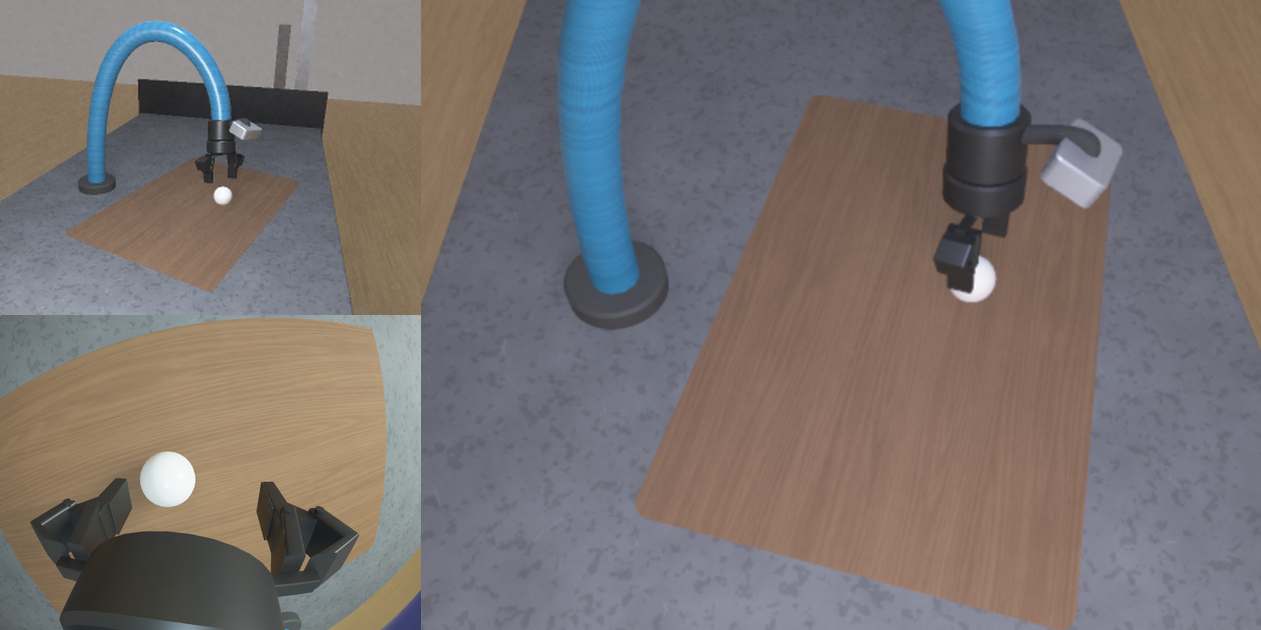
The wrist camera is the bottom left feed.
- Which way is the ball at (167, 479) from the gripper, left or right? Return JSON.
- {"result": "left"}
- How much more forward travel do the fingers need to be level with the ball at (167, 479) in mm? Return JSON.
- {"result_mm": 22}
